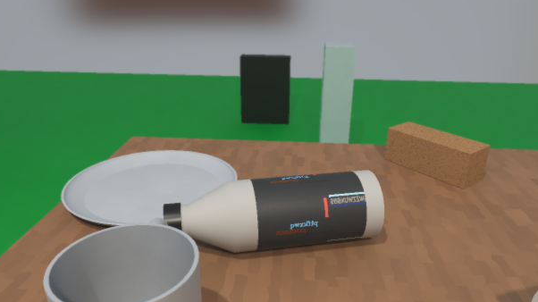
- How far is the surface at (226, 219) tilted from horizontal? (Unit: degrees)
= 66
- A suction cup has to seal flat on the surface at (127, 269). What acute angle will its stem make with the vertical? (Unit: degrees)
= 88
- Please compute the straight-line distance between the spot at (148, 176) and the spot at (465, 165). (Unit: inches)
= 13.6
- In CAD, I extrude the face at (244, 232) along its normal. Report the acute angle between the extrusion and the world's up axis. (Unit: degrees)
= 86
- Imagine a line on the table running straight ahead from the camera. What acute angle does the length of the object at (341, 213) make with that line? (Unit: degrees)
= 79
